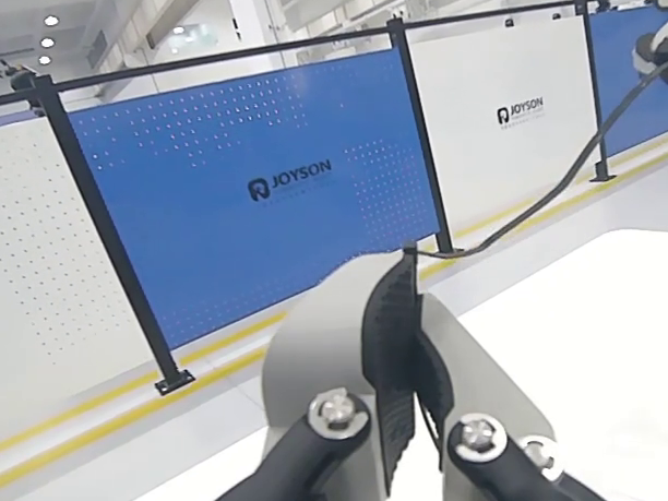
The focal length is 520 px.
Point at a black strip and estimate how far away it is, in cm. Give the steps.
Location: (46, 93)
Opposite edges: (35, 84), (178, 388)
Size in the image = sqrt((178 - 35)^2 + (388 - 84)^2) = 336 px
Physical size ≈ 117.6 cm
Depth = focal length * physical size / size in the image = 520 * 117.6 / 336 = 182.0 cm
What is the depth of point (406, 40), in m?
2.52
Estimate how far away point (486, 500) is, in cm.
7.9
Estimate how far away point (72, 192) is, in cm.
181.4
